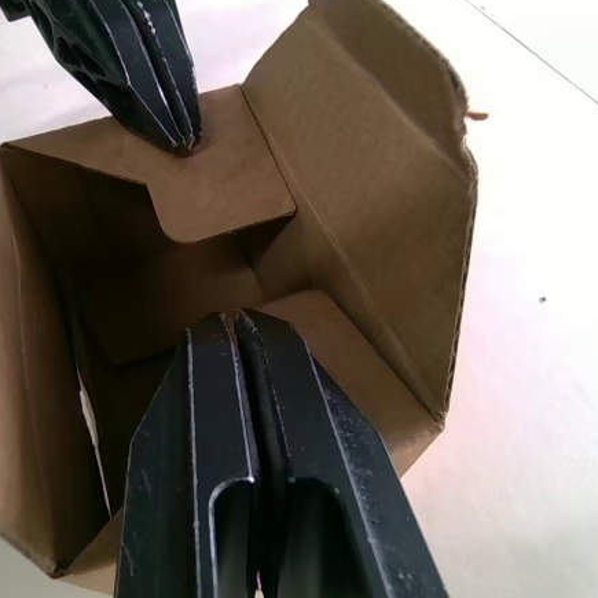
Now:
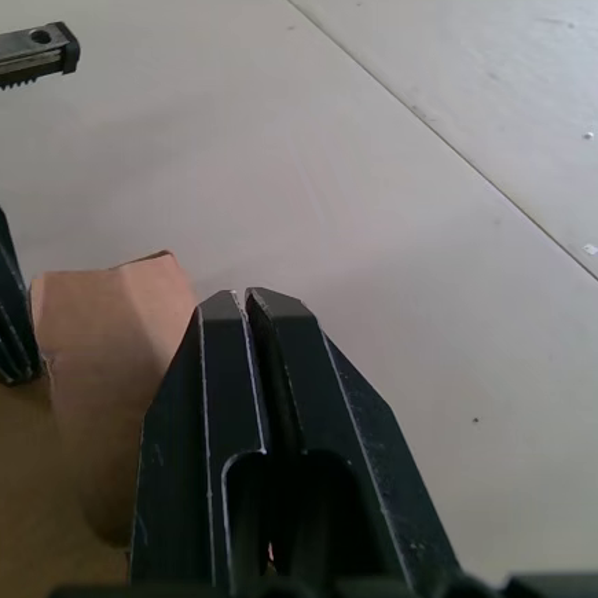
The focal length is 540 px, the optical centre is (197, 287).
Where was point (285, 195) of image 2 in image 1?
hidden
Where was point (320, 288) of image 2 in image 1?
hidden
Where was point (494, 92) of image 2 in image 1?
out of view
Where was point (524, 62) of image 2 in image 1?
out of view
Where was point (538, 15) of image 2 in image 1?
out of view
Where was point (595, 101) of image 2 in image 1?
out of view
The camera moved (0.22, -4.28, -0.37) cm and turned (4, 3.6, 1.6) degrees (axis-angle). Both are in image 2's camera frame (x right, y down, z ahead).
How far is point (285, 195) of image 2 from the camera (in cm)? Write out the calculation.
In image 1: hidden, so can't triangulate
Depth ~ 22.7 cm
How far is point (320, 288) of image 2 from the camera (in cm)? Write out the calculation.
In image 1: hidden, so can't triangulate
Depth ~ 20.2 cm
